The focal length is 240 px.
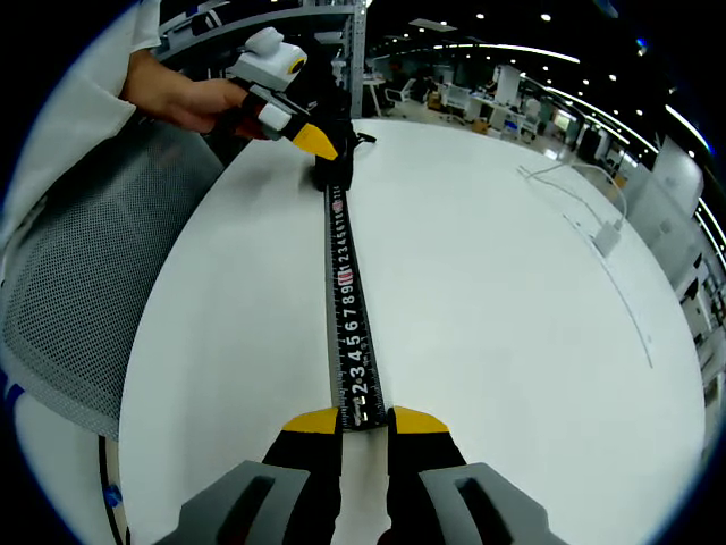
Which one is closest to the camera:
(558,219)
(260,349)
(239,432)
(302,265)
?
(239,432)

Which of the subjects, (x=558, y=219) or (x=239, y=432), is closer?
(x=239, y=432)

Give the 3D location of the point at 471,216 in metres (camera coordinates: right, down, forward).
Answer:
(0.123, -0.083, 0.252)

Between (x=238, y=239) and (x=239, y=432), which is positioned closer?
(x=239, y=432)

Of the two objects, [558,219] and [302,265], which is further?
[558,219]

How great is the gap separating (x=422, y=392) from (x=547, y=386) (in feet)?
0.325

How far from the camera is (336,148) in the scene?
23.8cm

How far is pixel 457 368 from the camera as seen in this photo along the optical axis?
14.1 cm

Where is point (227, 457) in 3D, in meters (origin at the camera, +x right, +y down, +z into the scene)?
(-0.081, 0.099, 0.098)

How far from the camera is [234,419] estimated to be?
0.374 feet

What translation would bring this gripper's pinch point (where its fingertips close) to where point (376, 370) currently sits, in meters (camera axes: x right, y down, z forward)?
(0.002, -0.012, 0.012)

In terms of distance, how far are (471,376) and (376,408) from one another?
6.6 cm

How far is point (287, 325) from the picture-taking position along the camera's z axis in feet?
0.524

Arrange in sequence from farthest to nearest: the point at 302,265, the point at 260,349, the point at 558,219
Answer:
the point at 558,219 → the point at 302,265 → the point at 260,349

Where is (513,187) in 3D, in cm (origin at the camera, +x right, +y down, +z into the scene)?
(24.2, -16.4, 31.5)

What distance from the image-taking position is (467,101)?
3035mm

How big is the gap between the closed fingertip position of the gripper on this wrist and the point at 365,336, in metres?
0.040

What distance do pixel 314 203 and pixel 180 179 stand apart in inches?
9.37

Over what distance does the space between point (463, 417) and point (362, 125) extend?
23.93 inches

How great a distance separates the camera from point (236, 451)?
101 millimetres

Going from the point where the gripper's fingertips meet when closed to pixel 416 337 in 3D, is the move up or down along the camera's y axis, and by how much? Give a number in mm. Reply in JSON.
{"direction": "up", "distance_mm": 28}

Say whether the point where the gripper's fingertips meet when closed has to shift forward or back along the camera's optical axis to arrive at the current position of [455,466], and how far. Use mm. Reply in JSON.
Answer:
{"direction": "back", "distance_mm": 67}

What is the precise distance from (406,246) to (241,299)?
149mm

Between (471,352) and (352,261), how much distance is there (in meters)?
0.114

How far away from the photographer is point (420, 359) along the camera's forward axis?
0.480 feet

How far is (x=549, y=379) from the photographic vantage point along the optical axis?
13.1 centimetres

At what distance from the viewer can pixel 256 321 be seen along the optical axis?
160 mm
